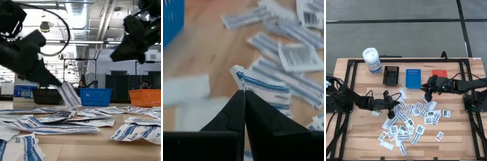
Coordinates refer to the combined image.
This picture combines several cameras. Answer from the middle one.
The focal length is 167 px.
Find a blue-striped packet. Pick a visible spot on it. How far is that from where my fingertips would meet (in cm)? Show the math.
Where the fingertips would meet: pixel (245, 99), depth ≈ 11.0 cm
Blue-striped packet: pixel (262, 87), depth ≈ 18.7 cm
Forward = object depth - fingertip depth = 18.7 - 11.0 = 7.7 cm
Right of the fingertips ≈ 2.6 cm
Down from the fingertips ≈ 0.0 cm
Total distance = sqrt(forward^2 + right^2 + down^2) = sqrt(7.7^2 + 2.6^2 + 0.0^2) = 8.1 cm
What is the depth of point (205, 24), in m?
0.275
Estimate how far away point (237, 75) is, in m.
0.199
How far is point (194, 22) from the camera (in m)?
0.281
